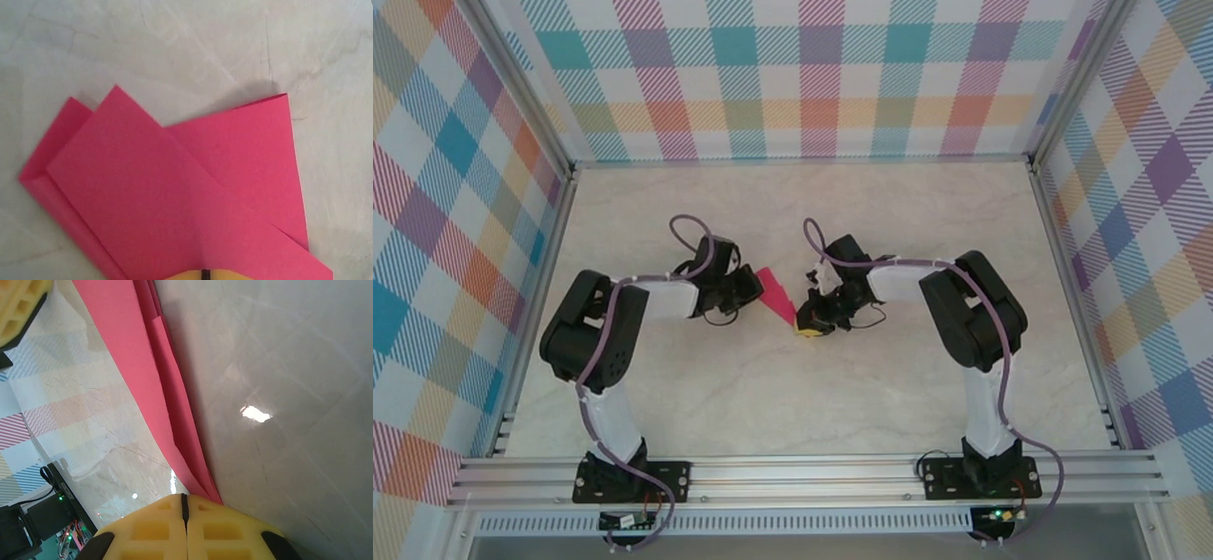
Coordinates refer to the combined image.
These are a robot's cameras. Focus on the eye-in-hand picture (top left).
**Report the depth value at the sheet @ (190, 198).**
About 3 inches

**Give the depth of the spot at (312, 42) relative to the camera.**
About 4 inches

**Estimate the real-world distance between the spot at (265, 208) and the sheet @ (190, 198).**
About 1 inch

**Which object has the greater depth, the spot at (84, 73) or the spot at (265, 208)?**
The spot at (265, 208)

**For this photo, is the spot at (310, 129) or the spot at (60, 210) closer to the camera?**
The spot at (60, 210)

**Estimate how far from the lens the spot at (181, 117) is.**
About 3 inches

